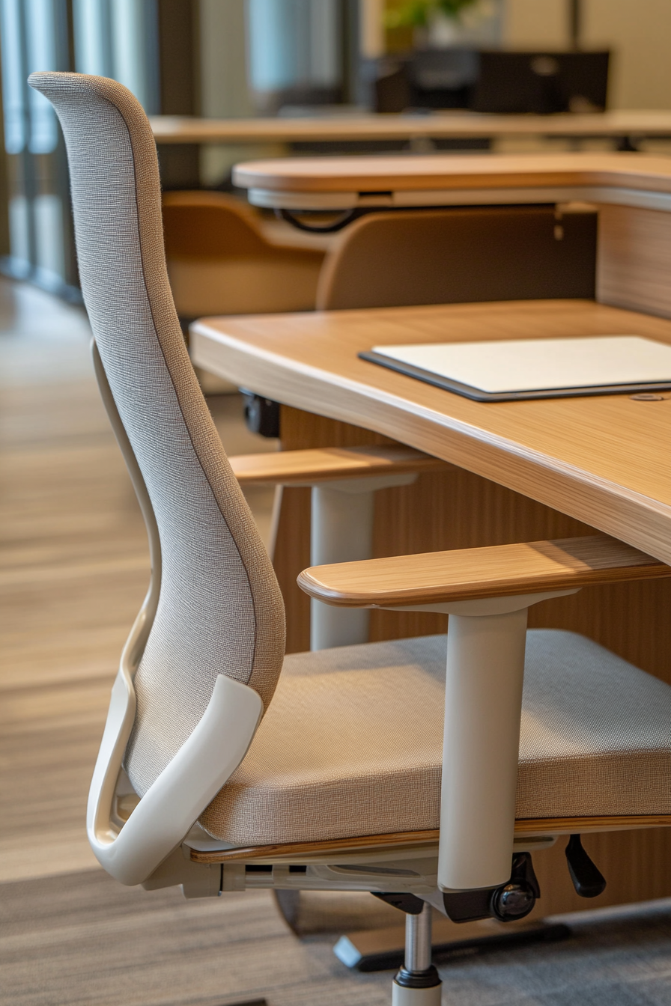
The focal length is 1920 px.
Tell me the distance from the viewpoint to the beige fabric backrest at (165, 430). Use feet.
5.2 feet
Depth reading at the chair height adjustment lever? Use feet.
5.8 feet
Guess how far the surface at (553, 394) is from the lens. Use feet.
6.4 feet
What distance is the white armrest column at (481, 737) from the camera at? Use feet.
5.4 feet
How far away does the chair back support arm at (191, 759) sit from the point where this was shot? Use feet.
5.4 feet
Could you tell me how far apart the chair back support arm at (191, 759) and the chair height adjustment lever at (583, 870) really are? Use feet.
1.3 feet
